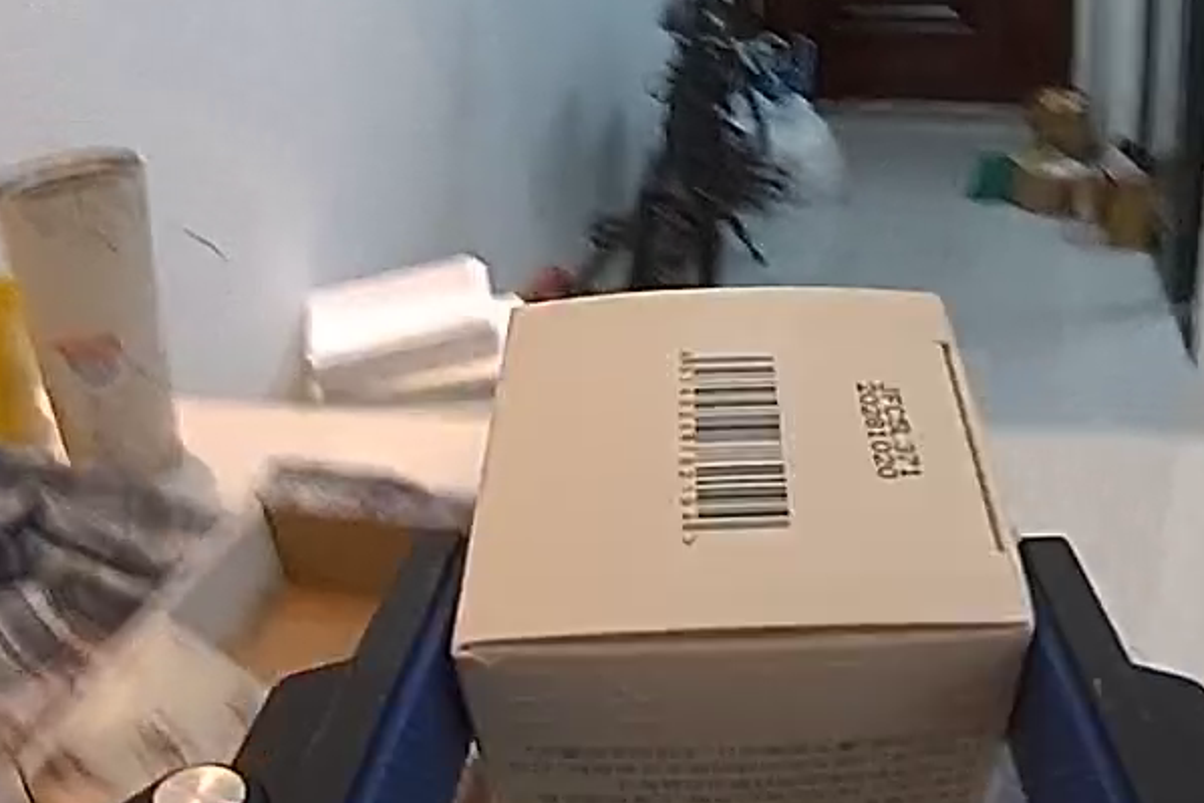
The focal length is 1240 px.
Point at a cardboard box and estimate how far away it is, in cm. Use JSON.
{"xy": [747, 620], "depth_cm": 10.0}
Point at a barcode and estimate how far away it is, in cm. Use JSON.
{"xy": [725, 393], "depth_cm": 12.4}
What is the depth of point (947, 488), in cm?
11.3
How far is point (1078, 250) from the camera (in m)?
2.958
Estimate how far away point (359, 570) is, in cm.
48.8
